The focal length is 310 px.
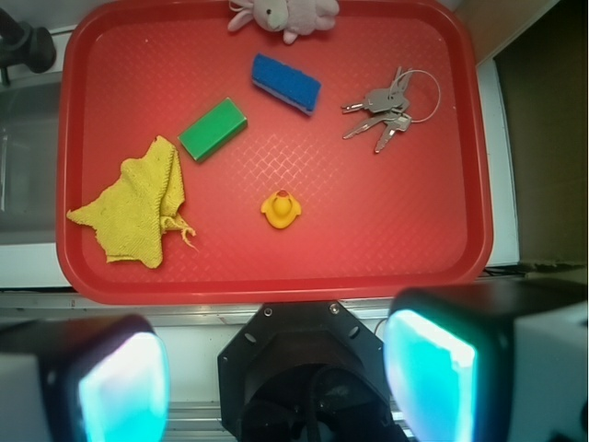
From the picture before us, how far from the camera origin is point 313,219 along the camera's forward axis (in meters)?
0.279

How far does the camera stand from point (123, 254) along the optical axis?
25.9cm

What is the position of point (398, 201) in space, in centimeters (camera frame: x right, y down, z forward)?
(11.1, -2.3, 28.2)

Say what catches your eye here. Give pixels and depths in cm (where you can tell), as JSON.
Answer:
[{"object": "ring", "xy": [382, 102]}, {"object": "small glossy yellow rubber duck", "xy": [281, 208], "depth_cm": 25.6}, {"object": "mustard-yellow terry cloth", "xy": [133, 208], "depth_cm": 25.5}, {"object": "blue sponge", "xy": [286, 83], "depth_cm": 27.4}, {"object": "red plastic tray", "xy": [368, 249], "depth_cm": 27.8}, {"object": "green rectangular block", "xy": [212, 130], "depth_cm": 26.7}]

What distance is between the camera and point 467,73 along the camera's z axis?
28.1 centimetres

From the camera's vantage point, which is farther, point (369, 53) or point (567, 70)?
point (369, 53)

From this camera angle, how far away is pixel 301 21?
26.5 cm

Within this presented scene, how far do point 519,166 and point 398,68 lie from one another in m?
0.154

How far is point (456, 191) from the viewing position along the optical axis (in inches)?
11.17

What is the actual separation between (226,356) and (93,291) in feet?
0.430

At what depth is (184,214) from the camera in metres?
0.276

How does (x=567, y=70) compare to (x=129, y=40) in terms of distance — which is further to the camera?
(x=129, y=40)

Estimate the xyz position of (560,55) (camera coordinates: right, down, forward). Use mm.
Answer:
(234, -142, 220)

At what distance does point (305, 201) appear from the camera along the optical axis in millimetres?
280

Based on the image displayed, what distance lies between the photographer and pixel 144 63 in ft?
0.932

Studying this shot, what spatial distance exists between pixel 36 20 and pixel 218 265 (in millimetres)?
322

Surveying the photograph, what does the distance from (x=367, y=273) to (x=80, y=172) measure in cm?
28.4
